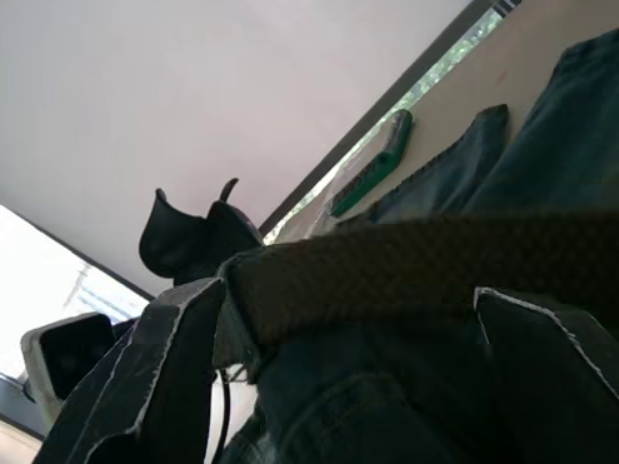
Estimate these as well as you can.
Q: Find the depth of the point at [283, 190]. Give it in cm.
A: Approximately 120.9 centimetres.
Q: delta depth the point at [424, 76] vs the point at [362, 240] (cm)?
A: Something like 76.7 centimetres.
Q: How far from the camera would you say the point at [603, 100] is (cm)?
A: Estimated at 29.6 centimetres.
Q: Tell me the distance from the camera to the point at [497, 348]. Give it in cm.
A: Roughly 10.1 centimetres.
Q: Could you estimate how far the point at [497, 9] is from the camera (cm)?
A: Approximately 78.8 centimetres.
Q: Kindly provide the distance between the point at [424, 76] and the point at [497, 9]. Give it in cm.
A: About 16.5 centimetres, straight-line.
